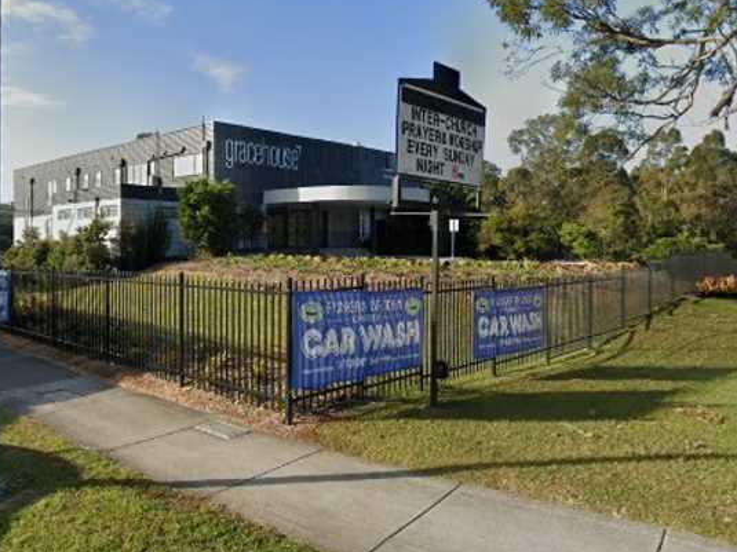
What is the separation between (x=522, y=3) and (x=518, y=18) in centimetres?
23

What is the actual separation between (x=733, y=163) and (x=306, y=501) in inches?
2766

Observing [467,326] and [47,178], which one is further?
[47,178]

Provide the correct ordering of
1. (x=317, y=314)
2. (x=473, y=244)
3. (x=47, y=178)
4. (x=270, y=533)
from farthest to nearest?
(x=47, y=178)
(x=473, y=244)
(x=317, y=314)
(x=270, y=533)

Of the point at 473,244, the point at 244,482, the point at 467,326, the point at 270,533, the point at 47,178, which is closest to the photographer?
the point at 270,533

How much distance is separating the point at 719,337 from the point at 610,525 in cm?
1223

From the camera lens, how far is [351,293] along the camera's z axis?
7.28m

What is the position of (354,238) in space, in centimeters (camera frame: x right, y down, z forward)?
(-116, -279, 4363)

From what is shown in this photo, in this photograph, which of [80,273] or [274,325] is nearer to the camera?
[274,325]

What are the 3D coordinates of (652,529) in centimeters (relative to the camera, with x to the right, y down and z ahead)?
(199, 180, 458)

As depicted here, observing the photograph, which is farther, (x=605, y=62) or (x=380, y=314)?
(x=605, y=62)

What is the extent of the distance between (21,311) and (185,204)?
723 inches

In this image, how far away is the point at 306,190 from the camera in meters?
37.4

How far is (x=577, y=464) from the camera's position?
5822 millimetres

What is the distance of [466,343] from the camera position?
30.8ft

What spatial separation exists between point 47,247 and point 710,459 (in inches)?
1235

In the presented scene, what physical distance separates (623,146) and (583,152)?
0.62 metres

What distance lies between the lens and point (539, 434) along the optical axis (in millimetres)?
6739

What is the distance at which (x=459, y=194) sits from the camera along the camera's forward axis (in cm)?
3849

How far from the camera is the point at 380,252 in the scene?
141 feet

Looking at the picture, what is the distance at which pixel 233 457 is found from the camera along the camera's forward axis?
572 centimetres

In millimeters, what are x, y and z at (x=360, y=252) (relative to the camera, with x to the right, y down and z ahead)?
(-708, -1662, 40974)

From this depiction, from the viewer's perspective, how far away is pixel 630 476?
5563 millimetres
